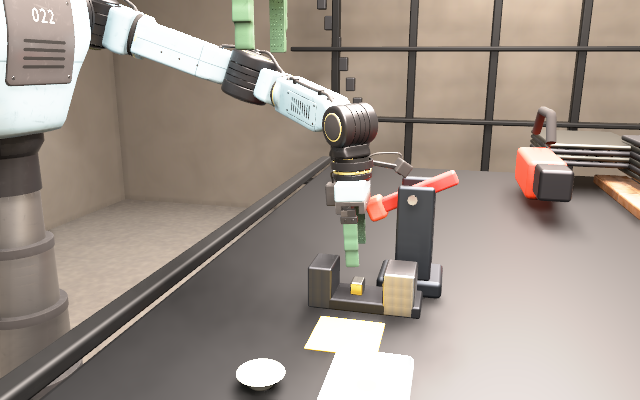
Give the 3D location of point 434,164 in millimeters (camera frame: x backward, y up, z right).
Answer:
(-4031, 268, 865)

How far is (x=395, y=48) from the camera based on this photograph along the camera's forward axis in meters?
3.38

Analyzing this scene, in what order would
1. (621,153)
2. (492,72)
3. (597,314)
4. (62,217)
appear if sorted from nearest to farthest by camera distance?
(597,314), (621,153), (492,72), (62,217)

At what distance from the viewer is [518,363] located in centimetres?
70.4

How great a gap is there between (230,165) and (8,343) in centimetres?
359.3

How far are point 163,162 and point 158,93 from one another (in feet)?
1.90

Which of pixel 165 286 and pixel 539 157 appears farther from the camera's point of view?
pixel 539 157

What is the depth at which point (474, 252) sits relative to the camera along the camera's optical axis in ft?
3.69

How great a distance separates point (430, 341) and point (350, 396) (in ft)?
0.60

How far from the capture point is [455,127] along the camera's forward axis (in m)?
3.93

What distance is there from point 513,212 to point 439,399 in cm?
91.4

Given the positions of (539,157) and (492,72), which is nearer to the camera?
(539,157)

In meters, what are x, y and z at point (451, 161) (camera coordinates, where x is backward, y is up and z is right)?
(-3.996, 0.288, 0.985)

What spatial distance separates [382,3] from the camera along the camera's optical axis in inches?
151.45

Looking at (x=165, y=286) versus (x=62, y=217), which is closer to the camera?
(x=165, y=286)

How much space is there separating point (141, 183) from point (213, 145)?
0.78m

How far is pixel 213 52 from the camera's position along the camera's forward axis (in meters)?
1.02

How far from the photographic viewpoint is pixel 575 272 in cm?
101.7

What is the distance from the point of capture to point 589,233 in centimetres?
125.6

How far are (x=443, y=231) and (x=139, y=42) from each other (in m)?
0.78

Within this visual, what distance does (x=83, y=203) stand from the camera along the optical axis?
13.771 feet

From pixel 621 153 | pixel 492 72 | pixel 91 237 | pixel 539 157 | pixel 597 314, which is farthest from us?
pixel 91 237

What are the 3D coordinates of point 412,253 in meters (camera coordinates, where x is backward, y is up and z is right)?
(-0.885, -0.089, 0.153)
